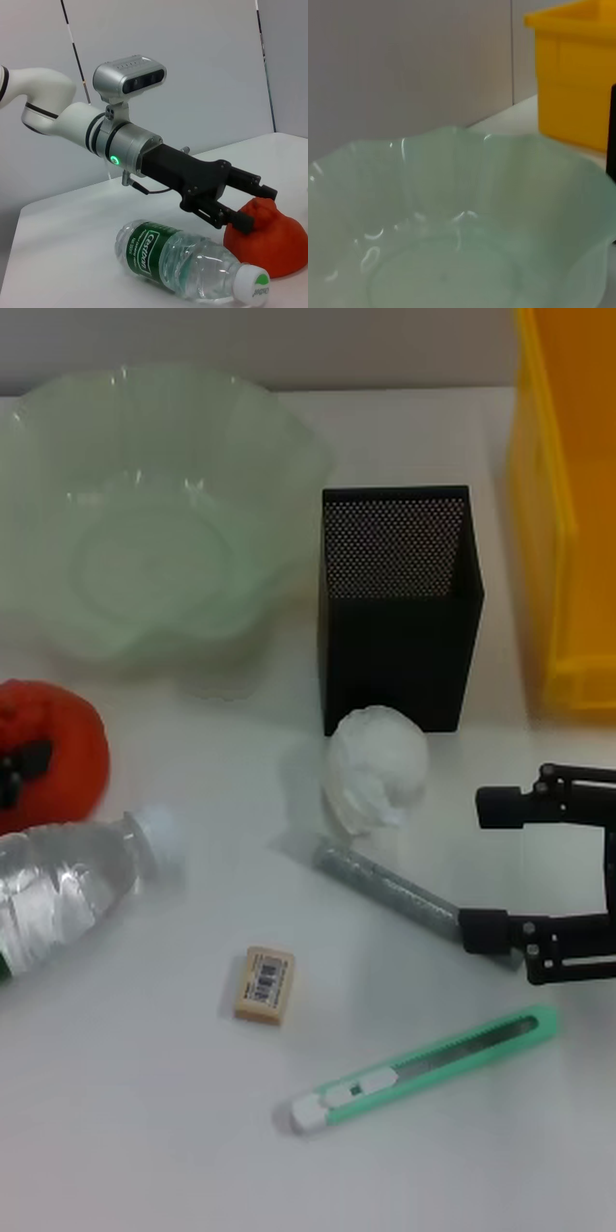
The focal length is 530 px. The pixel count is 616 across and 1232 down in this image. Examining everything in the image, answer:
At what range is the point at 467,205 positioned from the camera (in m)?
0.386

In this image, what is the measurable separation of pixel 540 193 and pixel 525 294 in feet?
0.244

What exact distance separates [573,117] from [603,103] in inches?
1.41

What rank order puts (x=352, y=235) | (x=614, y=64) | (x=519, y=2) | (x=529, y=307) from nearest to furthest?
(x=529, y=307) < (x=352, y=235) < (x=614, y=64) < (x=519, y=2)

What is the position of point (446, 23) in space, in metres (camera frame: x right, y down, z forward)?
(-0.014, -0.120, 0.492)

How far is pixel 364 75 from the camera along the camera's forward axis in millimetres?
439

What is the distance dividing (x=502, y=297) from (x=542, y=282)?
26mm

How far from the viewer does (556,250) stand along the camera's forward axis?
0.331m

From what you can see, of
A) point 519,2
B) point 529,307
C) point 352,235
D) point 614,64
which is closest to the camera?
point 529,307

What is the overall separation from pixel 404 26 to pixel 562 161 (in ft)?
0.626

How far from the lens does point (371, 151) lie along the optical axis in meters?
0.382

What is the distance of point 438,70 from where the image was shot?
0.498 m

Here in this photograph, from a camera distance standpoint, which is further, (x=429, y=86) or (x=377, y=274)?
(x=429, y=86)

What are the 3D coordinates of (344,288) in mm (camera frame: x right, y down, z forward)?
(-69, 79, 327)

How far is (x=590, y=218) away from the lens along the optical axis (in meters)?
0.313

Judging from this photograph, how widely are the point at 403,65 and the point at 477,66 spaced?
9.8 centimetres

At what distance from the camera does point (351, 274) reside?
13.25 inches

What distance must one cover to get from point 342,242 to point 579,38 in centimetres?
24.7

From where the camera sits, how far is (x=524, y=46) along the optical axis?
590 millimetres

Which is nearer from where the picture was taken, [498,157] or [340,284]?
[340,284]

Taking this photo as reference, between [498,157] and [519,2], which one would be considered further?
[519,2]

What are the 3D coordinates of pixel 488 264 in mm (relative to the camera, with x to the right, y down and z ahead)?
(16, 69, 338)

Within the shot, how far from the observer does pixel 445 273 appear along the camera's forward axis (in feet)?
1.091
